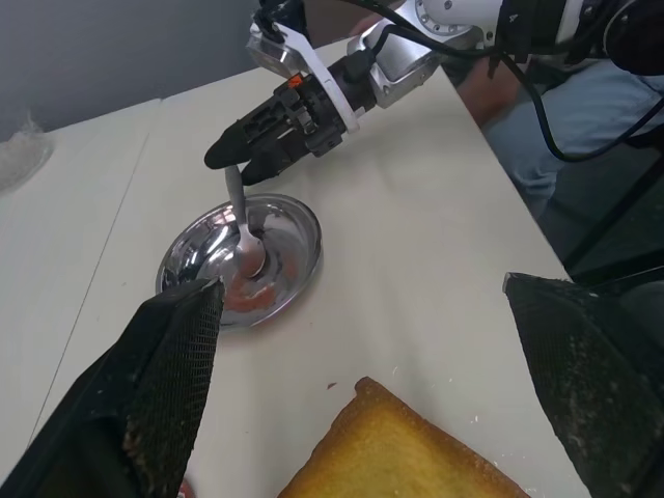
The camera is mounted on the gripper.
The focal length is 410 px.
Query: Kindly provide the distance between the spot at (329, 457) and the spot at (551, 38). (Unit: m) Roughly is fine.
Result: About 0.31 m.
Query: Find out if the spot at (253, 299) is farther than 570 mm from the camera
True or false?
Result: False.
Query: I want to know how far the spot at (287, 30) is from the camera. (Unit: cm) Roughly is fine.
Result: About 30 cm.
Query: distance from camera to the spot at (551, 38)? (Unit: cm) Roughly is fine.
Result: About 28 cm.
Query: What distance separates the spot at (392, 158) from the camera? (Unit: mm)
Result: About 391 mm.
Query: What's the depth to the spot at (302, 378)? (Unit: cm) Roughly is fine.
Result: About 27 cm.
